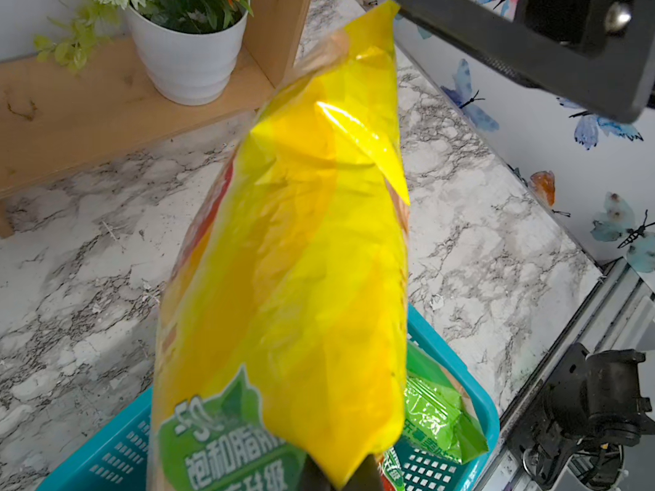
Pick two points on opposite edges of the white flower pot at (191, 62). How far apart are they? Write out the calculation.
True span ≈ 10.1 cm
Edge pixels: (139, 56), (236, 60)
Span in pixels = √((236 − 139)² + (60 − 56)²) = 97 px
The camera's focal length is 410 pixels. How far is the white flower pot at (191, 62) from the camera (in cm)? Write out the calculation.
Distance from the camera = focal length × true span / span in pixels = 410 × 10.1 / 97 = 42.7 cm
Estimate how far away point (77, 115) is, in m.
0.461
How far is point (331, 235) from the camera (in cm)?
8.8
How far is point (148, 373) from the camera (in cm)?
44.5
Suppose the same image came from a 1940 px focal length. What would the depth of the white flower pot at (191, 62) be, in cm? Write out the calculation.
Distance from the camera = focal length × true span / span in pixels = 1940 × 10.1 / 97 = 202.0 cm
